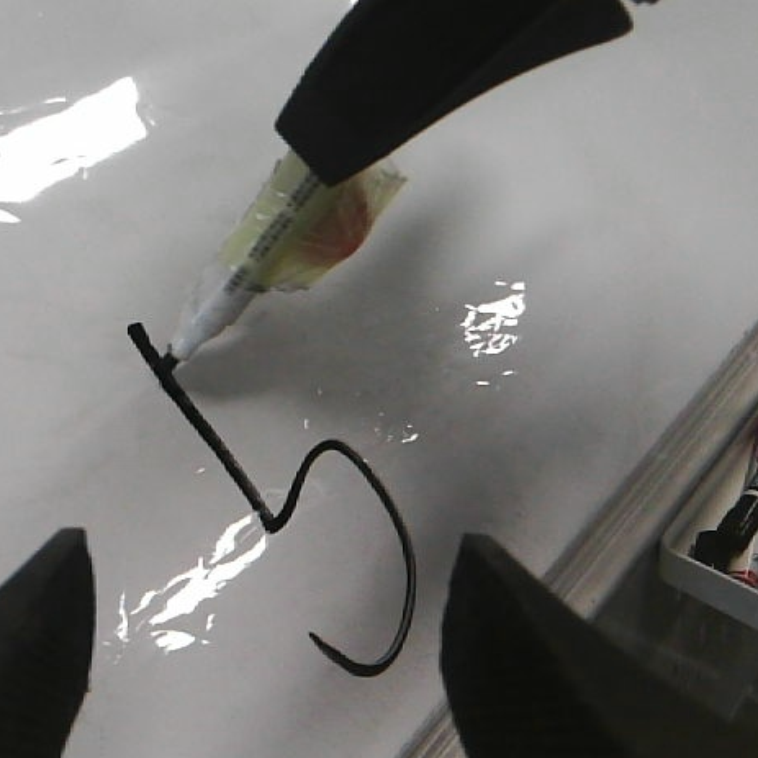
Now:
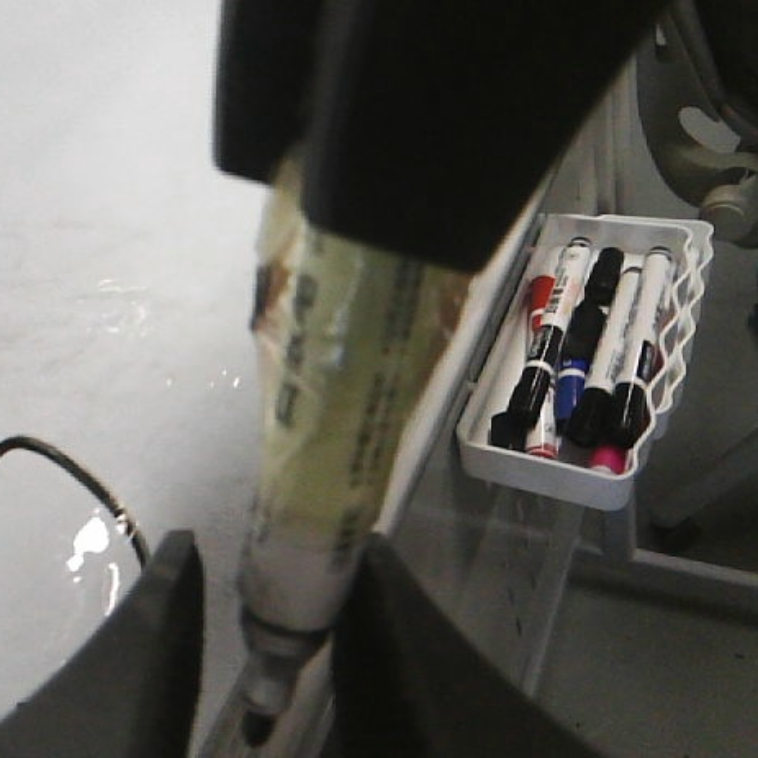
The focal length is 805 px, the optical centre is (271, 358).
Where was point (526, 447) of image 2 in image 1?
[729, 570]
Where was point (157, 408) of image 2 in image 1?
[436, 444]
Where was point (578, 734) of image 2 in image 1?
on the gripper
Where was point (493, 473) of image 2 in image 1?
[688, 585]
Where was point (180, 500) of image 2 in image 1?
[440, 520]
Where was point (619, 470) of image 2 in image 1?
out of view
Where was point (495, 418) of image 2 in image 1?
[702, 534]
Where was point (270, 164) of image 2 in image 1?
moved
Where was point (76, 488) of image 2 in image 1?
[368, 488]
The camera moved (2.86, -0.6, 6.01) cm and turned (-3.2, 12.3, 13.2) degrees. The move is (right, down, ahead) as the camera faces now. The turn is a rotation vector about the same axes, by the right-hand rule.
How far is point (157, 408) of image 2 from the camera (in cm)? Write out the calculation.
In image 1: (436, 444)
Lens distortion: small
Corrected for the turn = (436, 444) rotated by (3.2, -12.3, -13.2) degrees = (272, 378)
Disparity in x = 272 - 157 = 115 px
Pixels from centre = 272 - 271 = 1 px
Depth = (focal length * move right - pixels from centre * move ahead) / disparity = (805 * 2.86 - 1 * 6.01) / 115 = (2302.3 - 6.01) / 115 = 2296.29 / 115 = 20.0 cm
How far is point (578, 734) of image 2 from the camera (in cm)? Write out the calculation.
In image 1: it moves with the camera, so can't triangulate
Depth by eye ≈ 6.9 cm
